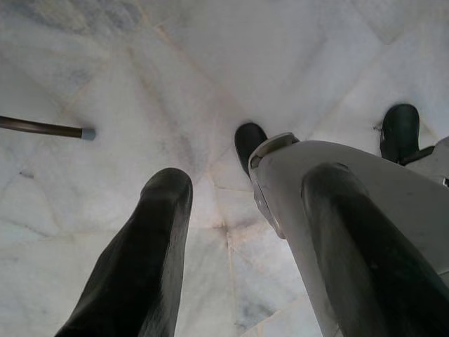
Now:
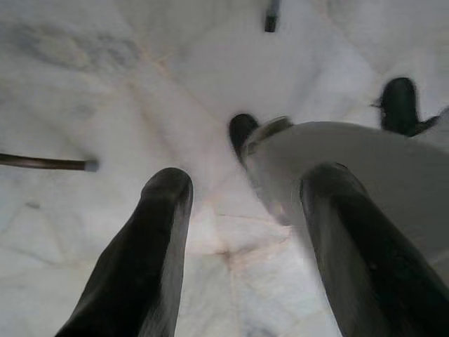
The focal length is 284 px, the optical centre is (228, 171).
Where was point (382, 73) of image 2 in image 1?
[388, 43]
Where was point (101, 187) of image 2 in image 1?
[98, 157]
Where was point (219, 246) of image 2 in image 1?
[217, 220]
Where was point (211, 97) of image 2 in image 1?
[213, 65]
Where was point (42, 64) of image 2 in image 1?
[37, 26]
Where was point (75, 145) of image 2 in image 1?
[71, 113]
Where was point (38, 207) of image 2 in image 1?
[32, 176]
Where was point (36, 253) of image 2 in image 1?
[31, 224]
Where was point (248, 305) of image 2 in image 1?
[245, 280]
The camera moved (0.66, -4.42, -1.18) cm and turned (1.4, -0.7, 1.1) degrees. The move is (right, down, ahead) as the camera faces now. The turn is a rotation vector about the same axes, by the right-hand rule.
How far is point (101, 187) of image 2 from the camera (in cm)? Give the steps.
Match in image 1: (98, 157)
Lens distortion: small
Corrected for the turn = (98, 157) rotated by (-1.4, 0.7, -1.1) degrees = (102, 166)
Disparity in y = 166 - 187 = -21 px
Pixels from centre = 166 - 171 = -5 px
Depth = (focal length · move down - pixels from centre · move ahead) / disparity = (284 · (-4.42) - (-5) · (-1.18)) / (-21) = (-1255.28 - 5.9) / (-21) = -1261.18 / (-21) = 60.1 cm
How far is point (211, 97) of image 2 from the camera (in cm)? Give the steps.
Match in image 1: (213, 65)
Lens distortion: small
Corrected for the turn = (213, 65) rotated by (-1.4, 0.7, -1.1) degrees = (215, 73)
Disparity in y = 73 - 97 = -24 px
Pixels from centre = 73 - 171 = -98 px
Depth = (focal length · move down - pixels from centre · move ahead) / disparity = (284 · (-4.42) - (-98) · (-1.18)) / (-24) = (-1255.28 - 115.64) / (-24) = -1370.92 / (-24) = 57.1 cm
